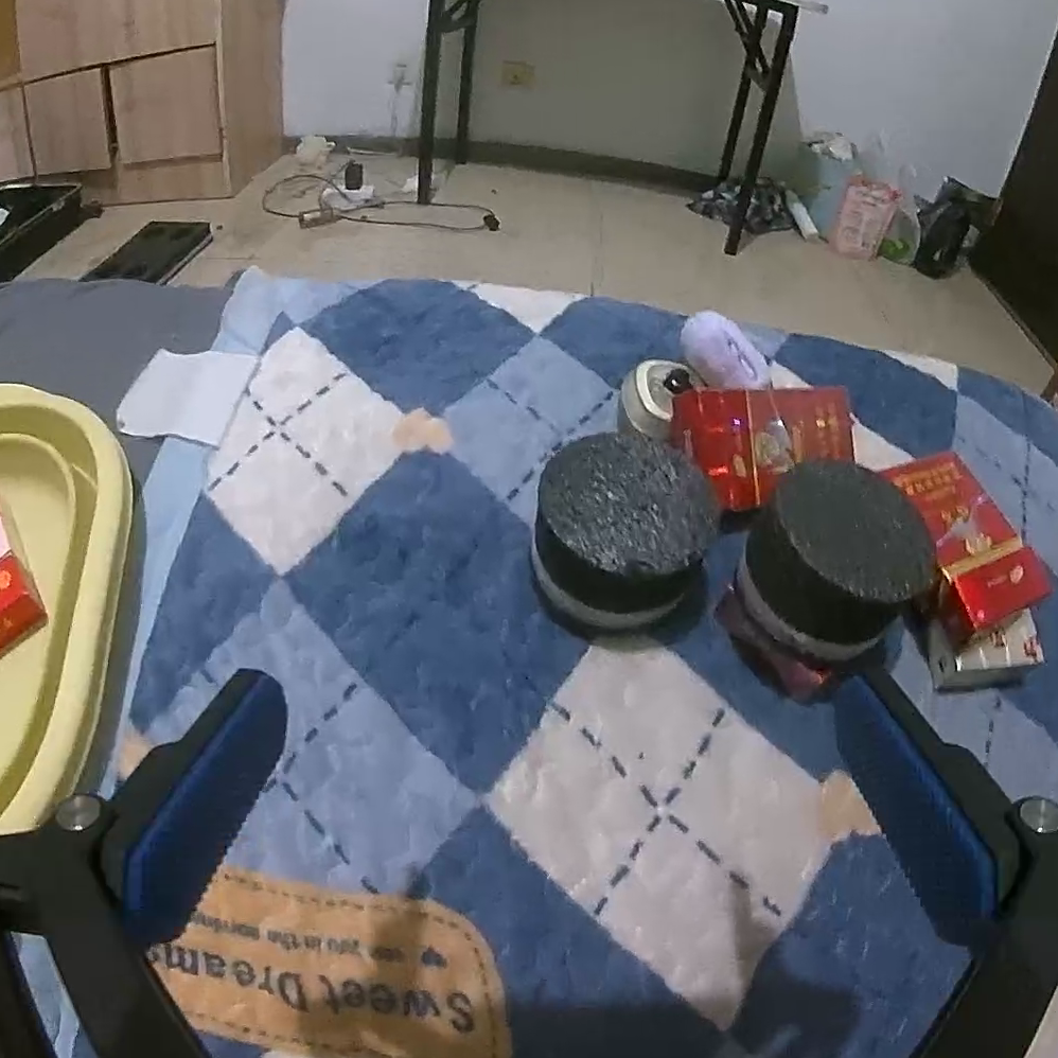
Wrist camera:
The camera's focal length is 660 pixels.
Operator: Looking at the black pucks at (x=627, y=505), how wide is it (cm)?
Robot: 6.3
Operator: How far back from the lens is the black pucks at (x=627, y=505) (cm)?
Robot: 23.0
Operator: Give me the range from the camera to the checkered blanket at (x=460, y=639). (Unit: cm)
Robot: 24.1
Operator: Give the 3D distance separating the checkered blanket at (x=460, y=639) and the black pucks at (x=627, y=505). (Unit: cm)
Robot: 8.0
